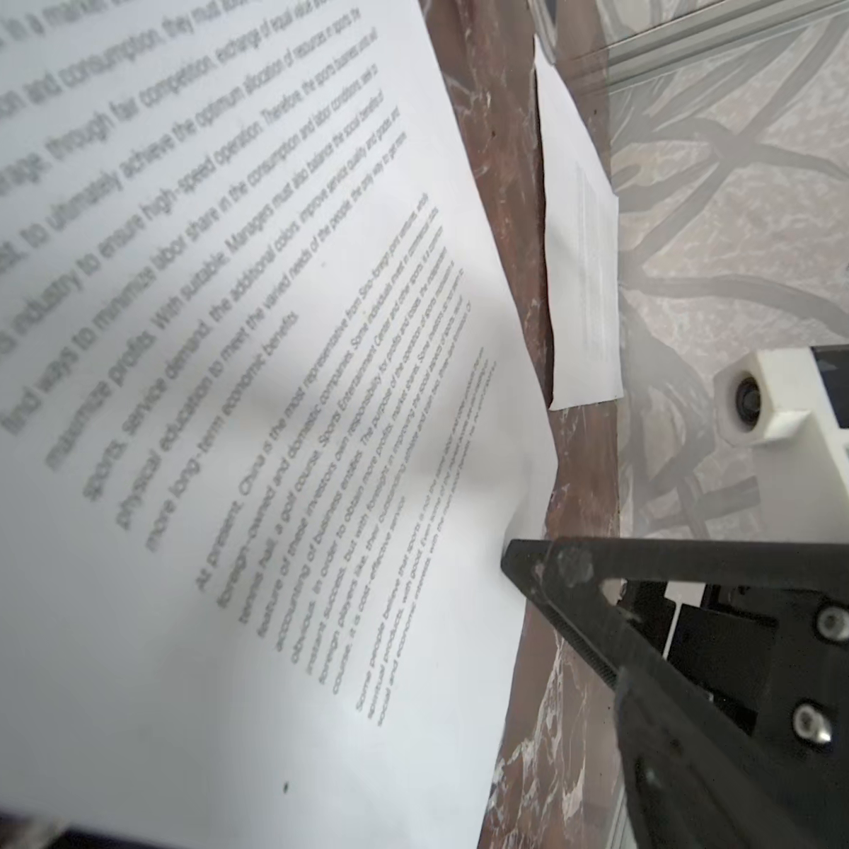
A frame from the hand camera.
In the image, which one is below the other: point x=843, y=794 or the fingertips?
point x=843, y=794
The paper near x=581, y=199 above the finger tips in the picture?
yes
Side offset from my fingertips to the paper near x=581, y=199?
right: 12.7 cm
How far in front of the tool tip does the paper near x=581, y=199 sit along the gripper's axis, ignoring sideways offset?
35.3 cm
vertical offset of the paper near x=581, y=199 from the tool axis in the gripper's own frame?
up: 6.6 cm
